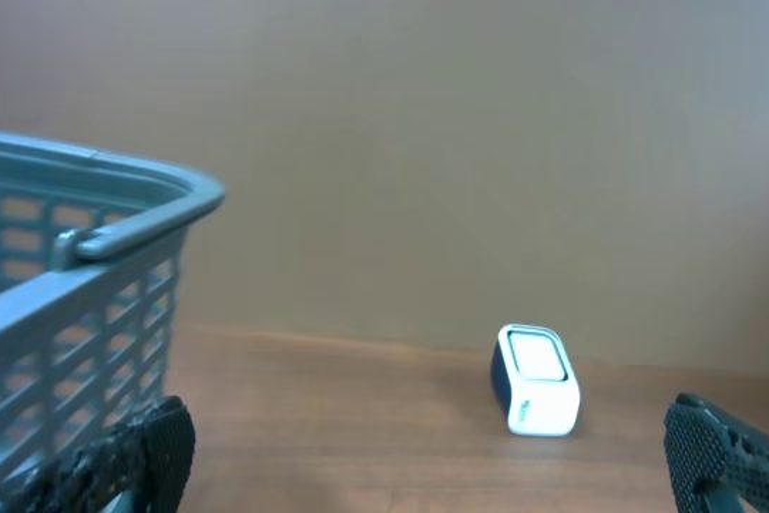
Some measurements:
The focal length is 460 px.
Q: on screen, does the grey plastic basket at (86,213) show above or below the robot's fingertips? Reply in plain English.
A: The grey plastic basket at (86,213) appears above the robot's fingertips in the photo.
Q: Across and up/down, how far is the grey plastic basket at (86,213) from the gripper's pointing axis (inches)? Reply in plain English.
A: To center the grey plastic basket at (86,213) on the tool axis, the gripper moves 9.6 inches left and 1.7 inches down.
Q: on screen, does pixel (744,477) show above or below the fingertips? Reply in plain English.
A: In the picture, pixel (744,477) is below the fingertips.
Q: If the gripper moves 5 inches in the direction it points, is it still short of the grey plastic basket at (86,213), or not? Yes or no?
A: Yes
